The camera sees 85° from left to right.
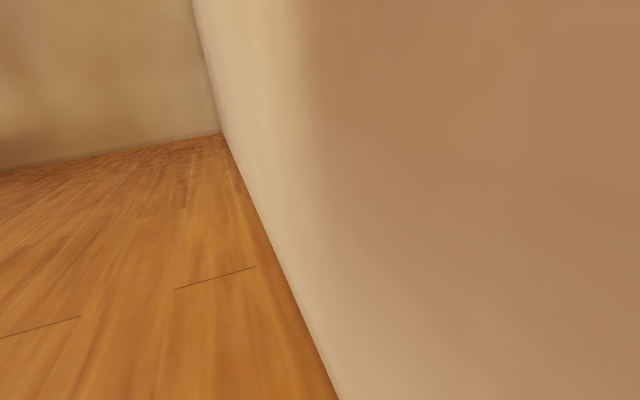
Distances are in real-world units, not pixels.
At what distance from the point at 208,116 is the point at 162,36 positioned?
549 millimetres

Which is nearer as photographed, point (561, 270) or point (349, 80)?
point (561, 270)

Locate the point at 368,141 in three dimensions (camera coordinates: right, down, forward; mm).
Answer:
(18, -22, 134)

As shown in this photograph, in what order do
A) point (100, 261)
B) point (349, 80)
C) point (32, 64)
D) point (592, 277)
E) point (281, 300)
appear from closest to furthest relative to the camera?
point (592, 277) < point (349, 80) < point (281, 300) < point (100, 261) < point (32, 64)

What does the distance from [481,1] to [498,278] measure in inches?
2.33

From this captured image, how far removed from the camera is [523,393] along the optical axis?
83mm

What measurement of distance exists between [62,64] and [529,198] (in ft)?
8.881

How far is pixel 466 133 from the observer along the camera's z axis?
81mm

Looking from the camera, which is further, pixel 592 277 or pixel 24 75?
pixel 24 75

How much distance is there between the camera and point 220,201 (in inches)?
39.38

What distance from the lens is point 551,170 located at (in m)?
0.062

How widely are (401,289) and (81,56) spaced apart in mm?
2632

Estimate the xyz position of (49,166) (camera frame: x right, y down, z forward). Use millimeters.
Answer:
(-1654, -205, 2149)

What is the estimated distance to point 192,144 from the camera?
2.143m

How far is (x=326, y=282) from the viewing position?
271 millimetres

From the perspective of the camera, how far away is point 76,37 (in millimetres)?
2090

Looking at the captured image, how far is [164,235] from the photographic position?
820mm

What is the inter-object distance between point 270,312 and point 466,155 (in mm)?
455

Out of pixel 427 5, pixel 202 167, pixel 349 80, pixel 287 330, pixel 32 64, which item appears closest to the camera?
pixel 427 5

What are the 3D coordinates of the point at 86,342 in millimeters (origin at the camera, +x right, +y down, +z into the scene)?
(-325, 198, 489)

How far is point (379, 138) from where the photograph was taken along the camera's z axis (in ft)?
0.407

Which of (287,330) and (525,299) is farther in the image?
(287,330)

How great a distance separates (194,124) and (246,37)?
87.85 inches
